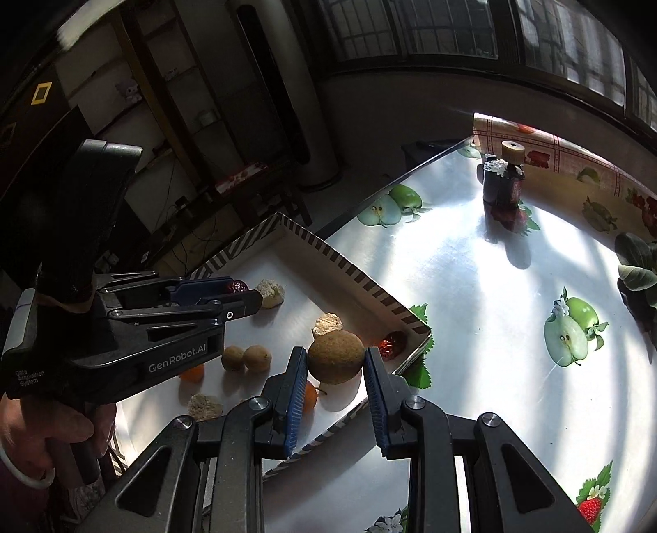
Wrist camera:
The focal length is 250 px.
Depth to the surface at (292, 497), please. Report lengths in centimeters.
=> 15.2 cm
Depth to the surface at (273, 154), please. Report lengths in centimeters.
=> 167.4 cm
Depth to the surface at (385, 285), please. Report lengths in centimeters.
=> 25.5 cm
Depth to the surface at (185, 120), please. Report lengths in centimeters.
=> 121.6 cm
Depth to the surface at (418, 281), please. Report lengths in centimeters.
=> 24.7 cm
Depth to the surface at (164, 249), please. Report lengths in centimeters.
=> 134.8 cm
